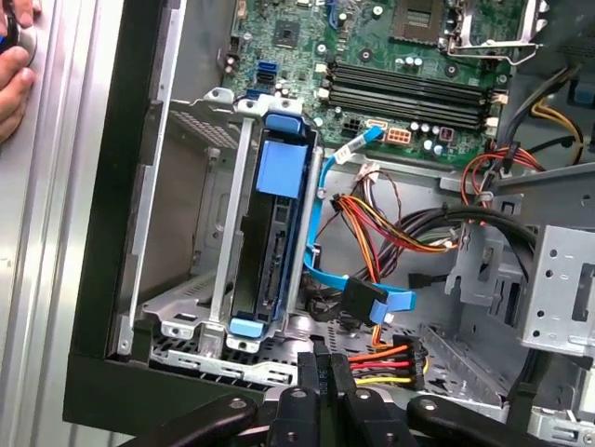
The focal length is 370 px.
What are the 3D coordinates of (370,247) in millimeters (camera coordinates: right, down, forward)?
(54, 14, 272)

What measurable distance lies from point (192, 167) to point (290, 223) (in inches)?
5.74

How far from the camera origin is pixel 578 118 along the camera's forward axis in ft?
1.066

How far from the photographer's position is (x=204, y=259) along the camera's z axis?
1.145ft

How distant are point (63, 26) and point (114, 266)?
1.005ft

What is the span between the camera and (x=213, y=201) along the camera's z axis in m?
0.347

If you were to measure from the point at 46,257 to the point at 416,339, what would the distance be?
14.00 inches

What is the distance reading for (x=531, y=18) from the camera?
0.958 ft

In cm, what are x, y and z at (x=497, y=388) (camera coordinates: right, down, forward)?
(12.7, 10.2, 23.2)

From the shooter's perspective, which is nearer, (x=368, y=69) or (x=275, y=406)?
(x=275, y=406)

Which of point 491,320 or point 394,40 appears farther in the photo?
point 394,40

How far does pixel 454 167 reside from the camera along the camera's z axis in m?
0.331

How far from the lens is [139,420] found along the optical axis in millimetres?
179

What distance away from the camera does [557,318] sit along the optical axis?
0.179 metres

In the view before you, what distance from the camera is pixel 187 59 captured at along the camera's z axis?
0.254m

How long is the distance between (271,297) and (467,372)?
0.135 meters

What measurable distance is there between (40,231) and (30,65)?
6.33 inches

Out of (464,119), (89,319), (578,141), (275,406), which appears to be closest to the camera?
(275,406)

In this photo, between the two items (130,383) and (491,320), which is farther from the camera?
(491,320)

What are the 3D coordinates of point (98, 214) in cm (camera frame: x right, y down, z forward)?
(-9.6, -0.7, 17.6)

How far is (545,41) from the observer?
28.6cm

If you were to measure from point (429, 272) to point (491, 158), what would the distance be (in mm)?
112

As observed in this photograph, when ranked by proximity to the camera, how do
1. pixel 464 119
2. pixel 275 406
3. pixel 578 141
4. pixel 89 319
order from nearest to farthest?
pixel 275 406 < pixel 89 319 < pixel 578 141 < pixel 464 119
